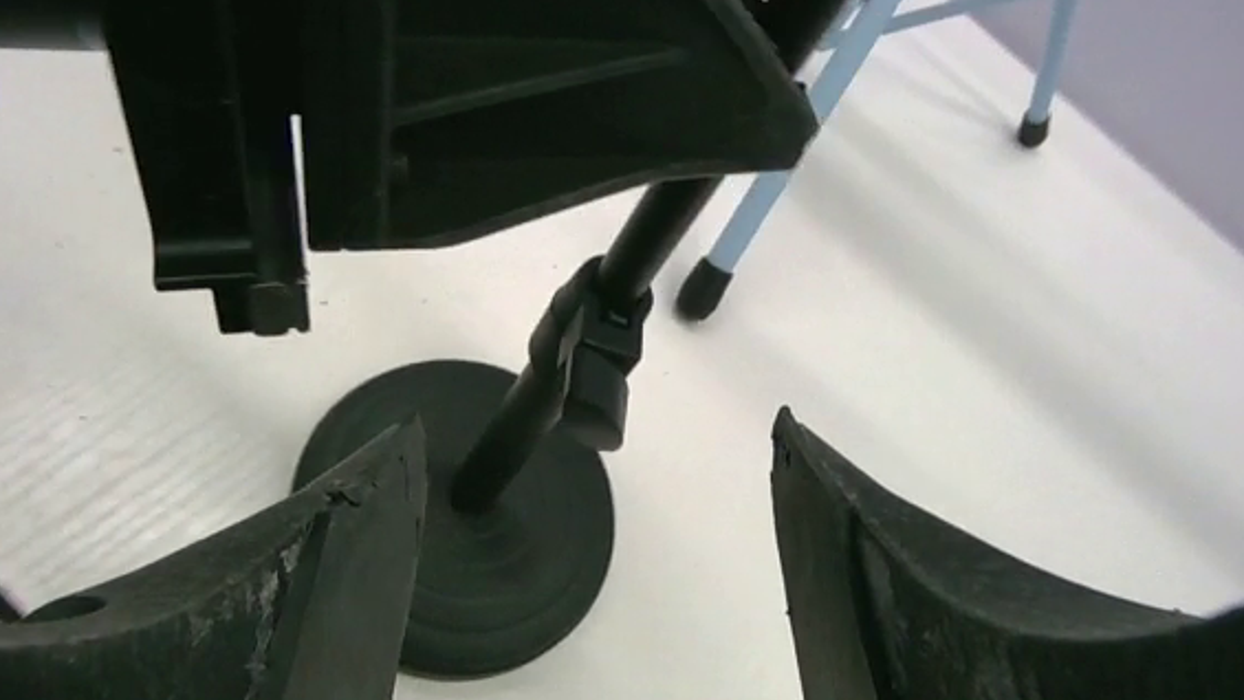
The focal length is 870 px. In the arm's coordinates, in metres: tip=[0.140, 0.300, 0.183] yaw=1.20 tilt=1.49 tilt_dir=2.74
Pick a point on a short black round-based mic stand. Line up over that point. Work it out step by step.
Short black round-based mic stand: at (518, 538)
Spot straight below the gripper: (430, 667)
Offset right in the picture ≈ 0.025 m
Offset up in the picture ≈ 0.044 m
Picture right, in the arm's axes = (cos(yaw), sin(yaw)) = (cos(1.20), sin(1.20)) = (0.362, 0.932)
Picture up, in the arm's axes = (-sin(yaw), cos(yaw)) = (-0.932, 0.362)
Move = offset right × picture right + offset up × picture up = 0.025 × (0.362, 0.932) + 0.044 × (-0.932, 0.362) = (-0.032, 0.039) m
New position = tip + move = (0.140, 0.300) + (-0.032, 0.039) = (0.108, 0.339) m
Length of the move = √((-0.032)² + 0.039²) = 0.050 m
Lined up before the move (within 0.02 m)? 0.050 ≥ 0.02, so no
